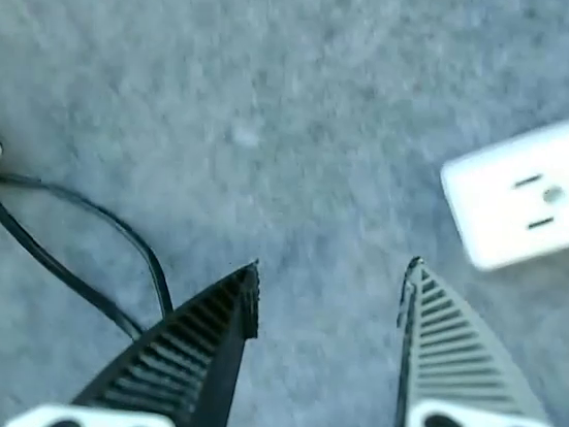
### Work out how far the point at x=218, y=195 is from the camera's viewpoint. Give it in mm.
Roughly 172 mm

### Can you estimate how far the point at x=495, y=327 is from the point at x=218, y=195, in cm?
Roughly 10.7 cm

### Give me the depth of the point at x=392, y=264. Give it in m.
Roughly 0.163 m

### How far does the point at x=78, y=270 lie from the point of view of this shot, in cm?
Roughly 19.6 cm

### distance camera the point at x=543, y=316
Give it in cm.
Roughly 15.5 cm

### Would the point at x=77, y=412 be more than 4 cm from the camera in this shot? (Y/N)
Y

